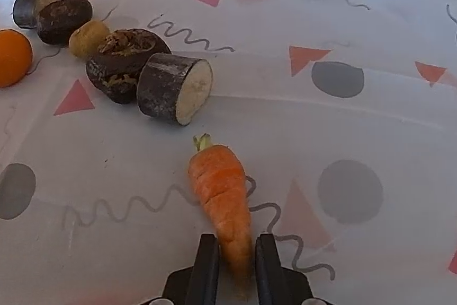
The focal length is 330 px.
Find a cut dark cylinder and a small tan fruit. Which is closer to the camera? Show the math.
Cut dark cylinder: at (177, 95), depth ≈ 13.7 cm
Small tan fruit: at (84, 39), depth ≈ 17.1 cm
Comparison: 13.7 < 17.1
Closer to the camera: cut dark cylinder
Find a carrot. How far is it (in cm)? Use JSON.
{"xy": [223, 195], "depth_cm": 12.3}
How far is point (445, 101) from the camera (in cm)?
16.1
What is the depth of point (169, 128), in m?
0.16
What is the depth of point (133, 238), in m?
0.13
